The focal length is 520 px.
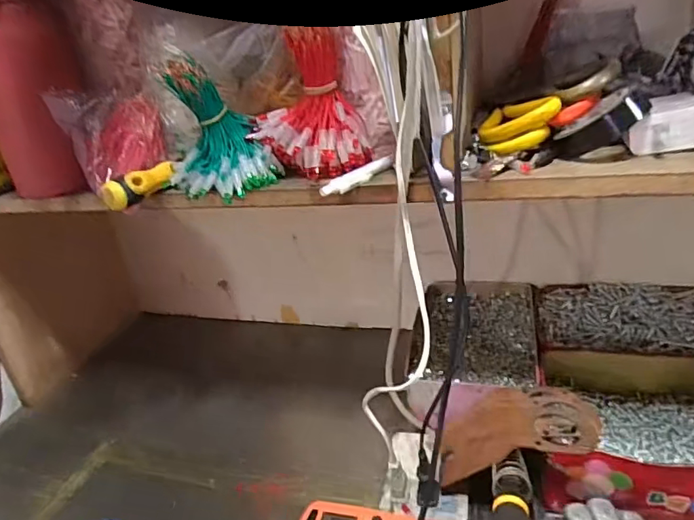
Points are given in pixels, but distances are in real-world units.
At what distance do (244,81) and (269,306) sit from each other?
0.401 meters

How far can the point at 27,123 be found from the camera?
19.82 inches

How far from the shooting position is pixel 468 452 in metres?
0.463

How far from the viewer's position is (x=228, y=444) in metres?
0.612

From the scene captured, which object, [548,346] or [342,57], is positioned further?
[548,346]

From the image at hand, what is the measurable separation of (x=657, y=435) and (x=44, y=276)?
2.530 ft

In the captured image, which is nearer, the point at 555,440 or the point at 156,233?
the point at 555,440

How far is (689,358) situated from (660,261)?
0.144 metres

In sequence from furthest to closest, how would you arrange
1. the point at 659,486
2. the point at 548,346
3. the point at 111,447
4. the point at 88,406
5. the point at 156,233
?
1. the point at 156,233
2. the point at 88,406
3. the point at 111,447
4. the point at 548,346
5. the point at 659,486

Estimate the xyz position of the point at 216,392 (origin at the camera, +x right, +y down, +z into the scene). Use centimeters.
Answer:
(-17.9, 18.2, 70.6)

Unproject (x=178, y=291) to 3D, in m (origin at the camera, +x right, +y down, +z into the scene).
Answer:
(-0.280, 0.053, 0.852)

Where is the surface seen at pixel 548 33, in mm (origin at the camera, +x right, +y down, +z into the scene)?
(191, -216, 506)

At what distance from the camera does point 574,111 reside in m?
0.397

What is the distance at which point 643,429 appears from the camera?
52.0 centimetres

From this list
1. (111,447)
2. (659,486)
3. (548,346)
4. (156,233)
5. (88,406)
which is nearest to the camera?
(659,486)

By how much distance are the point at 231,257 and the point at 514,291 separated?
423mm

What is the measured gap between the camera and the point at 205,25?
1.623 ft

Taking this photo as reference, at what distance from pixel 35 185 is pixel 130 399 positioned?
14.68 inches

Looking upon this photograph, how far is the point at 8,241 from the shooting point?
671mm

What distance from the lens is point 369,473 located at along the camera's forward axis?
0.535m

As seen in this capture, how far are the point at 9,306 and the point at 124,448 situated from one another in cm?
26.5

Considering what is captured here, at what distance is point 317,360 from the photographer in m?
0.731

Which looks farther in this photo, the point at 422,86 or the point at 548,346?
the point at 548,346
